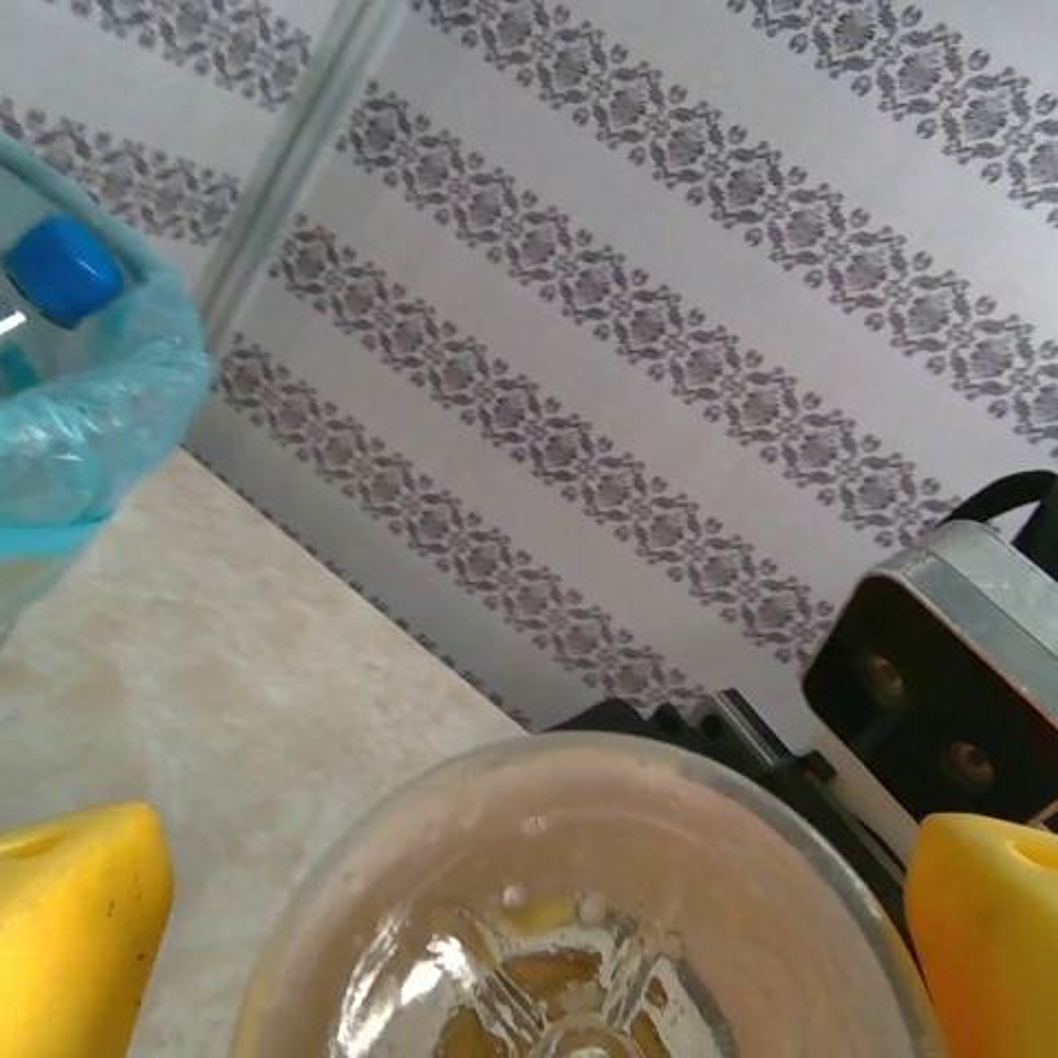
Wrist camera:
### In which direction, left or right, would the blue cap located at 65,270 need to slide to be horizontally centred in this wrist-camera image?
right

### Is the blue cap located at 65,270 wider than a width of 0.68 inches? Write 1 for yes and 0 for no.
1

